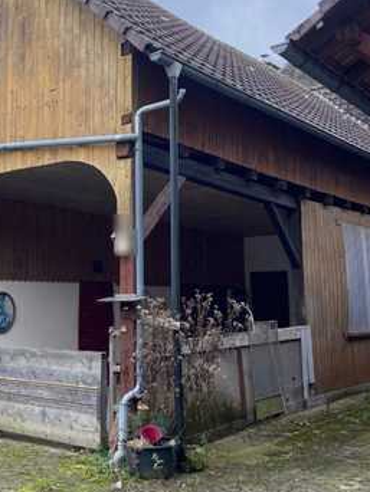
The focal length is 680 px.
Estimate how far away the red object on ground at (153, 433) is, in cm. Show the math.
Opposite edges: (139, 434), (163, 434)
Actual size ≈ 22.2 cm
Size in the image = 163 - 139 = 24 px
Distance from the camera = focal length × actual size / size in the image = 680 × 22.2 / 24 = 629.0 cm
